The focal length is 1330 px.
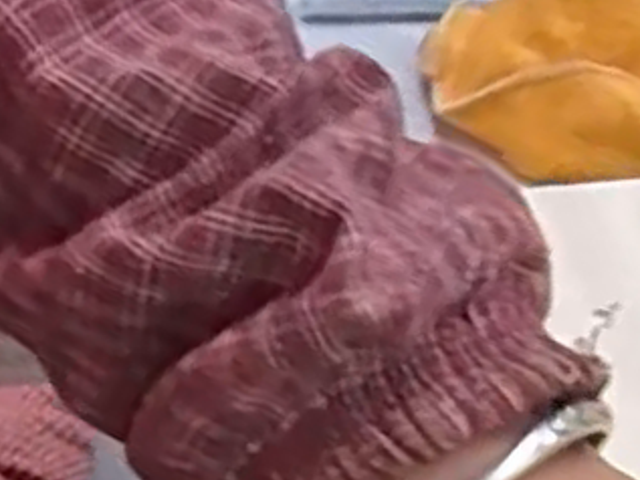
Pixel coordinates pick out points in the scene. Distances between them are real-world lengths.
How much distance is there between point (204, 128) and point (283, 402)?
49 millimetres

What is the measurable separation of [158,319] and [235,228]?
2.5 centimetres

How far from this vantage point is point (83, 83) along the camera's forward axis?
0.230 m

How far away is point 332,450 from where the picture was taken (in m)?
0.213

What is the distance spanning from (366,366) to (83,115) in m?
0.065

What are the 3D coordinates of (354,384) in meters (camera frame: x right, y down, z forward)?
(0.006, 0.023, 0.213)

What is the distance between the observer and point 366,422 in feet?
0.692

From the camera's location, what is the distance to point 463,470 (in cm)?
21.0

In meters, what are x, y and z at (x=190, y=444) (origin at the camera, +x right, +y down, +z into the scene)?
(-0.021, 0.034, 0.227)

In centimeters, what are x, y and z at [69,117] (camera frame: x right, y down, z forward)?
(-4.2, -2.1, 22.9)

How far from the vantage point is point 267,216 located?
0.687ft

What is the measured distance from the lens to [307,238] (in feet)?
0.685

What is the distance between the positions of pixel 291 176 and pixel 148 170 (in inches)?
1.37

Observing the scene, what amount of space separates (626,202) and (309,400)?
0.514 feet

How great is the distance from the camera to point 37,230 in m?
0.252

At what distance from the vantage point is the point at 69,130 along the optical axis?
9.08 inches

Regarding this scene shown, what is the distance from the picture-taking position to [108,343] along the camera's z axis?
236 millimetres
